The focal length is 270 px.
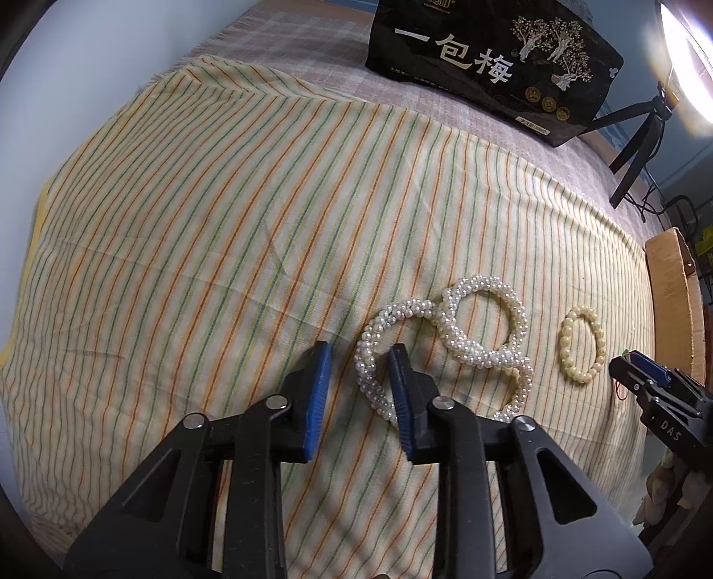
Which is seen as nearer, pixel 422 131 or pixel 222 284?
pixel 222 284

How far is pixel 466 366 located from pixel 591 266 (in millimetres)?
163

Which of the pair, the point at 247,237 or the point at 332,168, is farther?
the point at 332,168

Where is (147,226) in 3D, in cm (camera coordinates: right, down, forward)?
(-11.6, -3.0, 11.7)

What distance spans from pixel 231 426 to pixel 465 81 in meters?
0.287

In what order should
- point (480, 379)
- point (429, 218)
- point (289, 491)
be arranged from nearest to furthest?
point (289, 491)
point (480, 379)
point (429, 218)

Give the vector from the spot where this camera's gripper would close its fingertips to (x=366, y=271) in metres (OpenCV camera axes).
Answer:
(0.005, -0.040, 0.003)

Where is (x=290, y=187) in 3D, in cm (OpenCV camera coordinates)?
(-3.6, -5.0, 13.9)

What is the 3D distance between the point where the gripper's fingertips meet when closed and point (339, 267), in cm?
4.2

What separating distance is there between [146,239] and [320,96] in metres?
0.150

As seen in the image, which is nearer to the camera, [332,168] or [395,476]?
[395,476]

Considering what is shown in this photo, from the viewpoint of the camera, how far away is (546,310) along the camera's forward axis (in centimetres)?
15.0

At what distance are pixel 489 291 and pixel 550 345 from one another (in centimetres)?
6.2

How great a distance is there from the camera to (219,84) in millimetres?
154

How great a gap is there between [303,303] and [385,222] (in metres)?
0.061

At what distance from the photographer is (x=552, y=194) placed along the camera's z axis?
0.187m

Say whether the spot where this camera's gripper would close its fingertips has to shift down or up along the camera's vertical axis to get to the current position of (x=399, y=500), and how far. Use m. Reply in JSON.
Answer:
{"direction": "down", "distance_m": 0.073}

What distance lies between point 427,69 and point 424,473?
0.295 m

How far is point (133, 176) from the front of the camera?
0.400ft

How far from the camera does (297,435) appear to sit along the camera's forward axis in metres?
0.061

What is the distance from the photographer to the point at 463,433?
0.062 metres

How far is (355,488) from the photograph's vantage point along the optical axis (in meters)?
0.101

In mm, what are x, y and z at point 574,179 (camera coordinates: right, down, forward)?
(236, -111, 213)

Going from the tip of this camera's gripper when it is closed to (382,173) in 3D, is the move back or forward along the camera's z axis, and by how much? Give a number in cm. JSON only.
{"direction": "forward", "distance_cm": 2.2}

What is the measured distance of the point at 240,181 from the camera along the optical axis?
13.4 cm

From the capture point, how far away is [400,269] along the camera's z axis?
13.8cm

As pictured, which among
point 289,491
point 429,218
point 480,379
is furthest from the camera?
point 429,218
